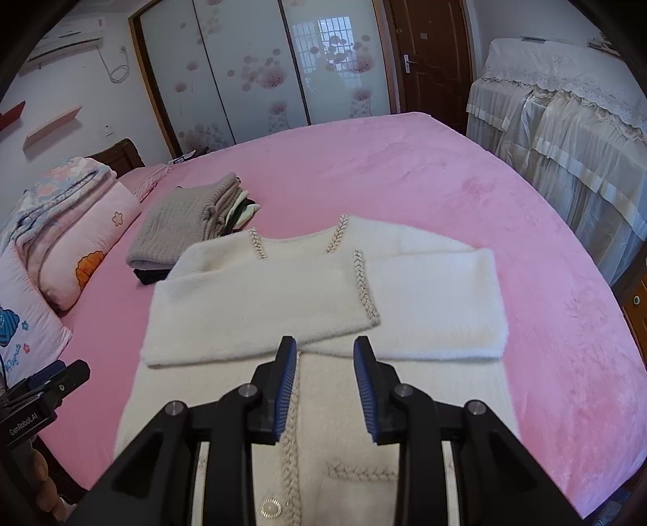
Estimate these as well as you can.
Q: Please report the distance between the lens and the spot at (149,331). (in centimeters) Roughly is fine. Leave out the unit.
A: 36
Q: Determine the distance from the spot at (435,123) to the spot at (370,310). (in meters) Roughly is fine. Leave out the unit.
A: 1.11
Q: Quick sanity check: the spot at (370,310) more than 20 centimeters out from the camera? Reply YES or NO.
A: YES
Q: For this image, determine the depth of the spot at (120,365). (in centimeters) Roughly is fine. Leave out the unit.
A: 33
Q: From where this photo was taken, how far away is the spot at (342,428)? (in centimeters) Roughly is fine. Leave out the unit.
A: 23
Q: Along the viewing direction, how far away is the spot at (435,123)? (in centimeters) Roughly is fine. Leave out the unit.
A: 93
